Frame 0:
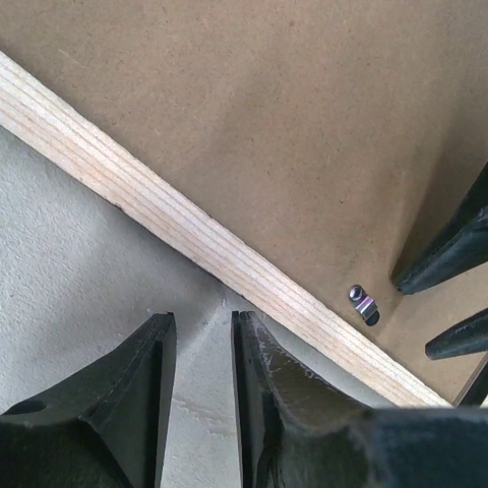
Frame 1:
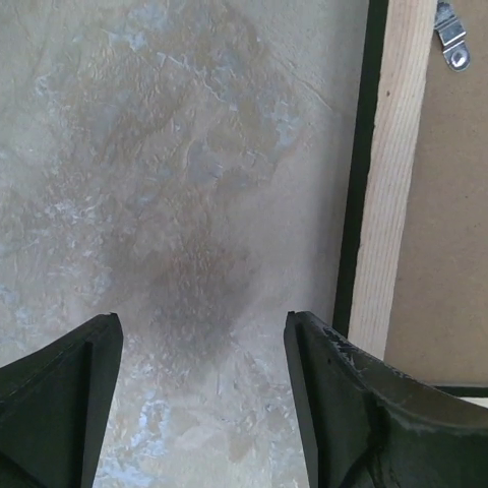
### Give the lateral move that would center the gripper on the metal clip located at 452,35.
right by 3.4 in

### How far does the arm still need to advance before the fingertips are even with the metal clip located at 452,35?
around 3.0 in

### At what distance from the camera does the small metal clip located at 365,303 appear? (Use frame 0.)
around 7.0 in

